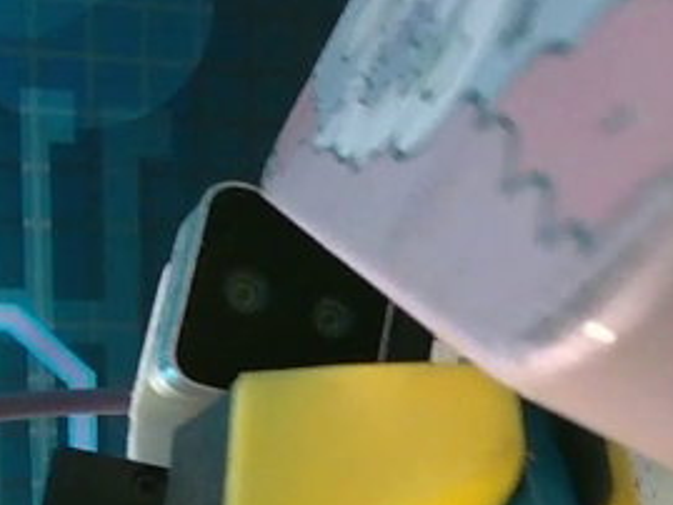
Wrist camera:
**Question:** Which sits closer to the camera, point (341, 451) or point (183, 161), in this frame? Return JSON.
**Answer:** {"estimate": "point (341, 451)"}

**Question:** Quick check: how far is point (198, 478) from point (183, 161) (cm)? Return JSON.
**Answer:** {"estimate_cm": 61.0}

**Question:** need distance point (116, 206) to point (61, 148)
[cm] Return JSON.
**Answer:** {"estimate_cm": 5.1}

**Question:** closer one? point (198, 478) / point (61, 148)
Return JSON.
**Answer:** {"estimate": "point (198, 478)"}

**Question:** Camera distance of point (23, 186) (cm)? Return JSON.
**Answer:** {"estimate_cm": 71.4}

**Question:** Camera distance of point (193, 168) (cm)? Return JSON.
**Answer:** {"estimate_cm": 73.1}

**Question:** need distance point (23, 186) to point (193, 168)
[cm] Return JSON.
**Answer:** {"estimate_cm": 11.2}

